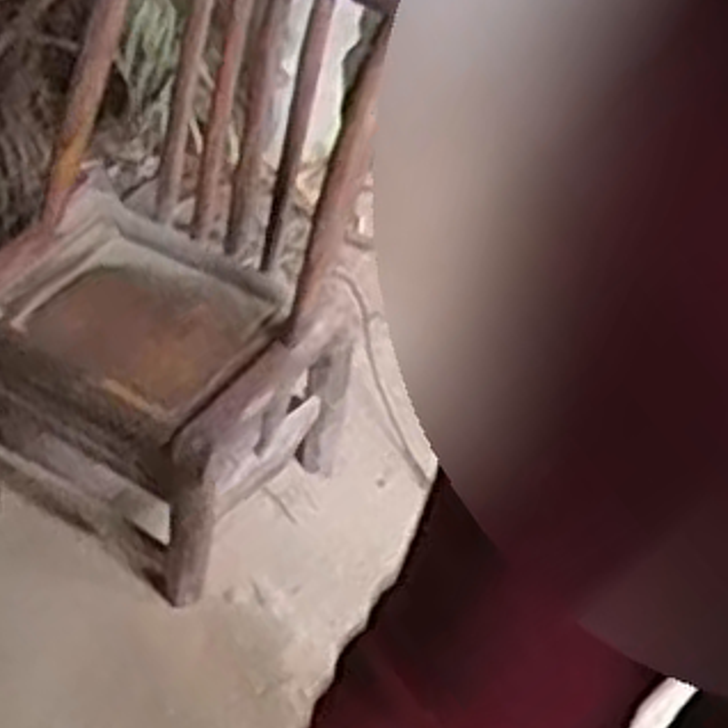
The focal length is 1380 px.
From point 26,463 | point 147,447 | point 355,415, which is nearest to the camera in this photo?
point 147,447

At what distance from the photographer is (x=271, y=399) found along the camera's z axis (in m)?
1.36

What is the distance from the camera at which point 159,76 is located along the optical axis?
5.927 feet

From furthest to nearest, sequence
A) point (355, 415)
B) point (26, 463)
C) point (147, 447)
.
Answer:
point (355, 415), point (26, 463), point (147, 447)

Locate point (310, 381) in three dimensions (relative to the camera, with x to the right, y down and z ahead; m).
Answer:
(-0.057, 0.018, 1.462)

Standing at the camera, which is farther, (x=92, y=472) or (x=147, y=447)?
(x=92, y=472)

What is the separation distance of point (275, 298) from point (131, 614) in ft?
1.22

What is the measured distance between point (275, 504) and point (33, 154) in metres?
0.57

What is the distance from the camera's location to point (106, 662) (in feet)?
4.52

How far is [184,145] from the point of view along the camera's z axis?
1.53 metres

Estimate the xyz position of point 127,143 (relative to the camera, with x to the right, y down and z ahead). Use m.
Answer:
(-0.338, -0.315, 1.961)

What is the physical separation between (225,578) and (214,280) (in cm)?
32.4

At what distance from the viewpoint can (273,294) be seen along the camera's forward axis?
4.917 feet

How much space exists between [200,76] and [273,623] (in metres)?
0.58

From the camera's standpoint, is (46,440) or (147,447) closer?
(147,447)

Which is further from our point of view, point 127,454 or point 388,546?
point 388,546

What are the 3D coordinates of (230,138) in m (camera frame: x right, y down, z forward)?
(-0.141, -0.235, 1.447)

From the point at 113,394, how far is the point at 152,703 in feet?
1.02

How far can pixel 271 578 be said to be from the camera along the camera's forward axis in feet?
4.90

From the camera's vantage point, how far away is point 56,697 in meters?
1.34

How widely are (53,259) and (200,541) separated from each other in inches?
13.90

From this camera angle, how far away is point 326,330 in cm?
142.5

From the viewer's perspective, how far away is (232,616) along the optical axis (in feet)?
4.76
